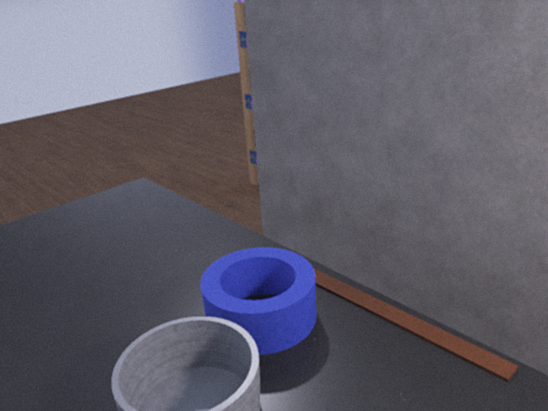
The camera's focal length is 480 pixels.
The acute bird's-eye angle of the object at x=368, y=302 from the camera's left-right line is 46°.
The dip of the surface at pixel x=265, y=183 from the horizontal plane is 90°.
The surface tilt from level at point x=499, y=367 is 1°.
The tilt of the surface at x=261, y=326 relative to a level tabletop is 90°.
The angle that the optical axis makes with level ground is 26°.
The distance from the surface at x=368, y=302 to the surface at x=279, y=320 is 115 millimetres.
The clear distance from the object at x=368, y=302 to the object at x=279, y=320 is 20 millimetres.
